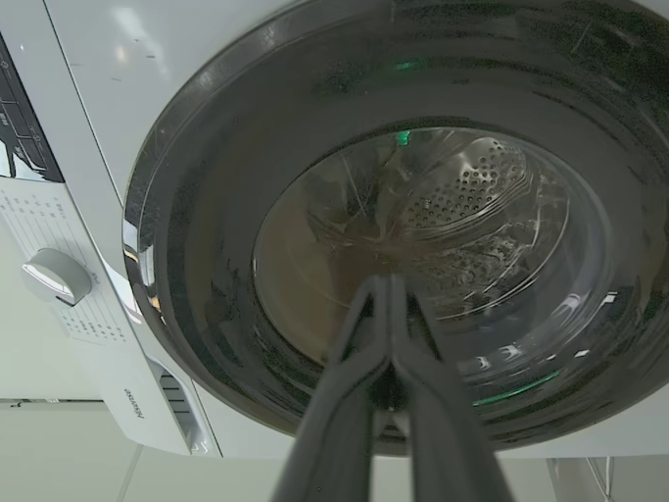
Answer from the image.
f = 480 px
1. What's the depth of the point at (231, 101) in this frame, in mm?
301 millimetres
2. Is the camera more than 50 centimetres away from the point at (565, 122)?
No
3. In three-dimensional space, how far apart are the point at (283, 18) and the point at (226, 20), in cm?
4.7 centimetres
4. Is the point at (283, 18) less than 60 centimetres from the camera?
Yes
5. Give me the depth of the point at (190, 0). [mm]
304 millimetres
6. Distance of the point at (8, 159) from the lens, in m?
0.415 metres
